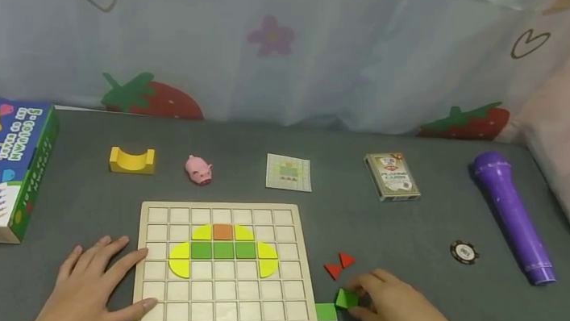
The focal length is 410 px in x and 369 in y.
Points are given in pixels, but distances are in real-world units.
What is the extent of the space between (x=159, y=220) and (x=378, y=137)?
42.9 cm

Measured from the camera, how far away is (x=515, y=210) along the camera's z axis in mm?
658

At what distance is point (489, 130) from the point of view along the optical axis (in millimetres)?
808

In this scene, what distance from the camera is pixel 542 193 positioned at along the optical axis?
731mm

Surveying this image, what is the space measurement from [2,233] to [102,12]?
0.329m

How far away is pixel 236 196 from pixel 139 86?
0.801 feet

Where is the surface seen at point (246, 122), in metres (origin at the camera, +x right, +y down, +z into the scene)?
(-0.069, -0.073, 0.732)

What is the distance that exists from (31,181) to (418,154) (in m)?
0.611

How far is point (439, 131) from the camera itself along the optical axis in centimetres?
80.1

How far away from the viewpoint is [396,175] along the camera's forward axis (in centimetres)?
67.1

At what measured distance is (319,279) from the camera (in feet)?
1.773

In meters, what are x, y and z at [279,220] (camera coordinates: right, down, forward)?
(-0.008, 0.094, 0.588)

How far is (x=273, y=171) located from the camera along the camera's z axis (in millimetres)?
643

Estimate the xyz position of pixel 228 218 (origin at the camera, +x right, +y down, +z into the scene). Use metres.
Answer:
(-0.080, 0.090, 0.570)

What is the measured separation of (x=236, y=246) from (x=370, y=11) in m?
0.397

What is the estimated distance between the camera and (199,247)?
52.7 cm

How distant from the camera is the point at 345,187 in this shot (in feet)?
2.149

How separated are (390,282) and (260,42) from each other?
393 millimetres
